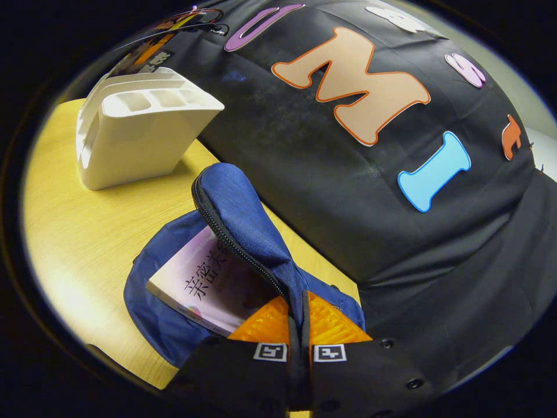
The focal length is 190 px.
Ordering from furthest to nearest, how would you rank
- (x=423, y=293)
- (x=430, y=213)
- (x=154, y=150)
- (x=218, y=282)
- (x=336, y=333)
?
(x=423, y=293)
(x=430, y=213)
(x=154, y=150)
(x=218, y=282)
(x=336, y=333)

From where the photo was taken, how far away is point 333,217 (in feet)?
1.615

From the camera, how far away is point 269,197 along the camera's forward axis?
0.512m

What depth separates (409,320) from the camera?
482mm

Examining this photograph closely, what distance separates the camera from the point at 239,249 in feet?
0.343

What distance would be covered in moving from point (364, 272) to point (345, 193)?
32.7cm

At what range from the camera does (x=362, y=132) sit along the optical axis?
386 mm

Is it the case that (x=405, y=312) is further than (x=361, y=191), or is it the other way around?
(x=405, y=312)

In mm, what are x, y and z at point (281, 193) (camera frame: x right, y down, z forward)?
(7, -49, 499)

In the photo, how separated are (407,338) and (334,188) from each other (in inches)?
29.62

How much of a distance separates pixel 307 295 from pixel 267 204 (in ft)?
1.362

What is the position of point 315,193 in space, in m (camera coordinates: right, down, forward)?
(0.098, -0.046, 0.477)

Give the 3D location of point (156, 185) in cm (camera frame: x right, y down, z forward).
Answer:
(-22.6, -5.0, 28.7)

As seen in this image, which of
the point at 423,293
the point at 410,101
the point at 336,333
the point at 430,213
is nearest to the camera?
the point at 336,333

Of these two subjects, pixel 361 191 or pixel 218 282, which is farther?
pixel 361 191

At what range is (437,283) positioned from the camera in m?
0.475

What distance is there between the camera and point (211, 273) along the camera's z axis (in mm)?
158

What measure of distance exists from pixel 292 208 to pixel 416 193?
359mm

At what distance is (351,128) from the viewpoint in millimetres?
389

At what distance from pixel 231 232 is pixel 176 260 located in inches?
3.46

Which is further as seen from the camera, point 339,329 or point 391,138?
point 391,138

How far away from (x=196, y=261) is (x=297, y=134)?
15.56 inches

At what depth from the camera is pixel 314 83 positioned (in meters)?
0.356
